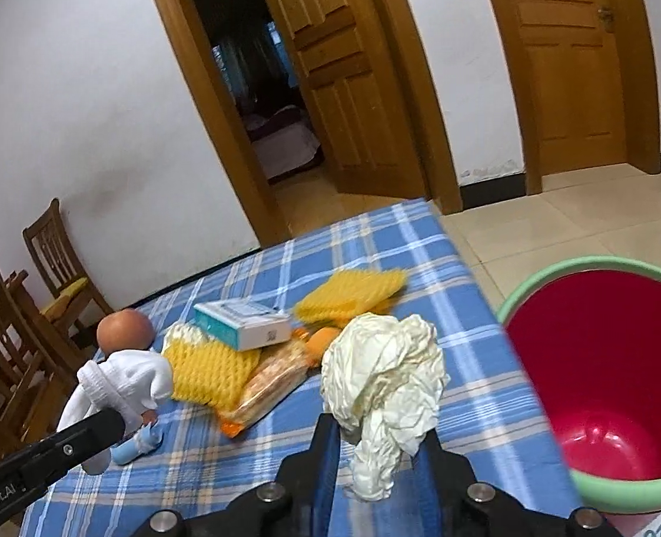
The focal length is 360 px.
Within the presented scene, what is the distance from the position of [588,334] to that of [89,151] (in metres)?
1.991

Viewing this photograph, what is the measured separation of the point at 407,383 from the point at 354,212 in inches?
79.54

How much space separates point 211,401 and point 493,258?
4.053ft

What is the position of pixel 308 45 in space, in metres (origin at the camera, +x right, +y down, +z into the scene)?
(-0.163, -1.318, 1.834)

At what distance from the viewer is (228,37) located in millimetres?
3226

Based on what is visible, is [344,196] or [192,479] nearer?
[192,479]

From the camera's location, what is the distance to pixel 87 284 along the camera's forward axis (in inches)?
64.45

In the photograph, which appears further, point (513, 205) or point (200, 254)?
point (200, 254)

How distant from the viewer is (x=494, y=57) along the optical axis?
1.279 m

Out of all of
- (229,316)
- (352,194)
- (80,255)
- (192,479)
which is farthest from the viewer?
(352,194)

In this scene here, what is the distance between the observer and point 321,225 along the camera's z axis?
2.106 m

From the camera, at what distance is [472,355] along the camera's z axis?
0.743 ft

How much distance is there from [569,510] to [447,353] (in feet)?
0.445

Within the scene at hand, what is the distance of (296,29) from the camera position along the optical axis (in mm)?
1814

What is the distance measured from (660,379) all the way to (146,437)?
517mm

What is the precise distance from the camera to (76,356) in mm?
1301

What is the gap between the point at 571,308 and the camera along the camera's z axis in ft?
0.993

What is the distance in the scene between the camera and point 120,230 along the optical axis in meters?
1.672

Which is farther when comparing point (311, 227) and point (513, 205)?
point (311, 227)

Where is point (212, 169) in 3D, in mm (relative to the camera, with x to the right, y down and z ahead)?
(-541, -464, 1564)

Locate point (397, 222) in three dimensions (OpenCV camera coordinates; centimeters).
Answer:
(7.9, -5.7, 43.3)

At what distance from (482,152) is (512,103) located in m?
0.284

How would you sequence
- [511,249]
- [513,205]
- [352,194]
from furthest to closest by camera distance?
[352,194], [513,205], [511,249]
